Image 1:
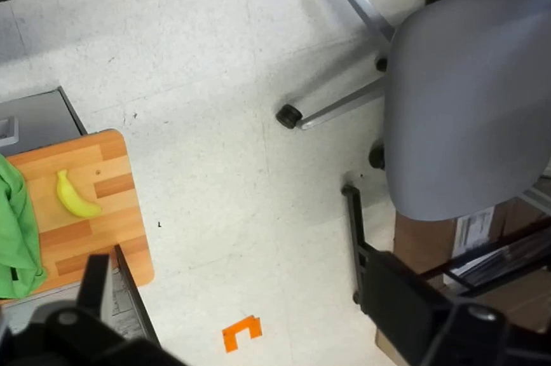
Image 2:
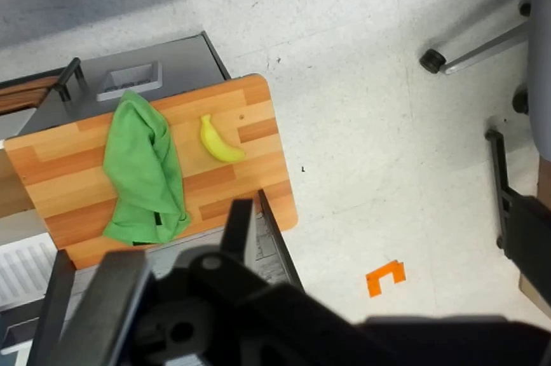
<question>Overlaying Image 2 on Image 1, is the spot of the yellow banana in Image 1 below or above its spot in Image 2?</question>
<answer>below</answer>
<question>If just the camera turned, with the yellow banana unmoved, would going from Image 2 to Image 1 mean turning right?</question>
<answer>yes</answer>
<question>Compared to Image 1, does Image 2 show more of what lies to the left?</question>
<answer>yes</answer>
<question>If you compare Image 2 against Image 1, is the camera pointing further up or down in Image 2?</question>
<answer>down</answer>
